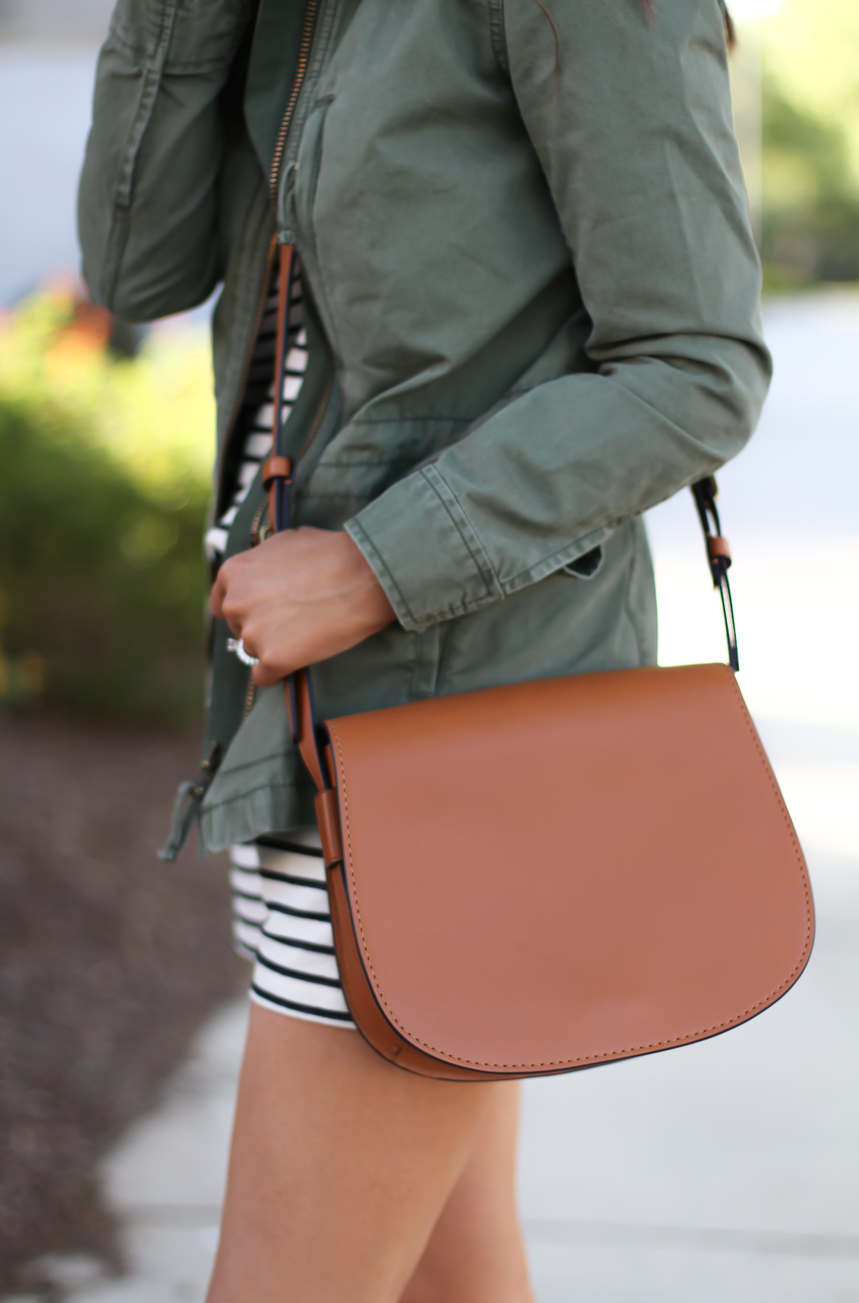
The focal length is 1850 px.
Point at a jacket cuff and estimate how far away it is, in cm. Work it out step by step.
Pixel: (424, 551)
Edge pixels: (387, 490), (462, 614)
Apparent size = √((462 − 387)² + (614 − 490)²) = 145 px
Actual size ≈ 8.4 cm
Depth = focal length × actual size ÷ apparent size = 1850 × 8.4 ÷ 145 = 107.2 cm
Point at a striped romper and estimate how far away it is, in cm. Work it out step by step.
Pixel: (290, 855)
Edge pixels: (274, 282), (295, 1017)
Apparent size = √((295 − 274)² + (1017 − 282)²) = 735 px
Actual size ≈ 45.1 cm
Depth = focal length × actual size ÷ apparent size = 1850 × 45.1 ÷ 735 = 113.5 cm
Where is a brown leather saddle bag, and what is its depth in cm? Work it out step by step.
Pixel: (553, 862)
Edge pixels: (325, 855), (807, 874)
Apparent size = √((807 − 325)² + (874 − 855)²) = 482 px
Actual size ≈ 28.0 cm
Depth = focal length × actual size ÷ apparent size = 1850 × 28.0 ÷ 482 = 107.5 cm
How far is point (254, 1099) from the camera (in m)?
1.108
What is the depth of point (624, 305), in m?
1.064
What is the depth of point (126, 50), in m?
1.242
